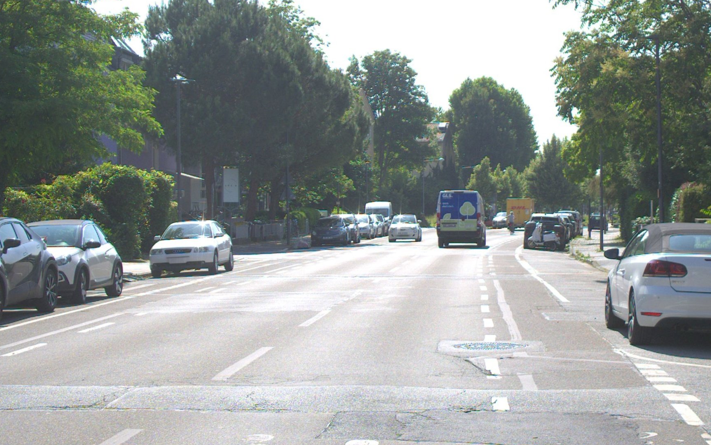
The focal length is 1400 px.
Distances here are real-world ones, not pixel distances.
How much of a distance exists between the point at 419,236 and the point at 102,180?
32.9m

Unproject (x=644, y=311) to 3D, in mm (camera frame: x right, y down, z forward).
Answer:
(3183, 971, 15476)

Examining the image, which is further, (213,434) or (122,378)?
(122,378)

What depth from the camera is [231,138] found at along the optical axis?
63775mm

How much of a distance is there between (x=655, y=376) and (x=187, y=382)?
4255 mm

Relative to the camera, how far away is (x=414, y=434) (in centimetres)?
948

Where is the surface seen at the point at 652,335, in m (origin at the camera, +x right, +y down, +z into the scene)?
(3.30, 1.25, 15.63)

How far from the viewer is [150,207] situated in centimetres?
4819

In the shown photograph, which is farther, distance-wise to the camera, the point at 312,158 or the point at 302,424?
the point at 312,158

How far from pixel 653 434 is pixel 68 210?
3229cm

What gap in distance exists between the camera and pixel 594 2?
37.0 m

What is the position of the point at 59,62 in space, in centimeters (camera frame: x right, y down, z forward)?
(-770, -412, 3646)

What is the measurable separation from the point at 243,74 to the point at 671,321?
52.0m

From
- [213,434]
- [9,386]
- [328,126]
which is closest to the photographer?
[213,434]

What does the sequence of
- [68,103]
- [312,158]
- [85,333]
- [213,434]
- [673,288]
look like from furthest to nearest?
[312,158]
[68,103]
[85,333]
[673,288]
[213,434]

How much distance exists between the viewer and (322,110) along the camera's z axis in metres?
70.4

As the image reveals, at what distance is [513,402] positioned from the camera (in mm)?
10931

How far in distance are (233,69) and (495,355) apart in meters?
51.8

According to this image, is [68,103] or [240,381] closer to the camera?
[240,381]

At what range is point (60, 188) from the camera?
4797cm

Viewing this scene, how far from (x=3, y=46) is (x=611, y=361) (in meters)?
24.8

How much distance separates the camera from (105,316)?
69.3 ft

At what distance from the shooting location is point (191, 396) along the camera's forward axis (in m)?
11.2
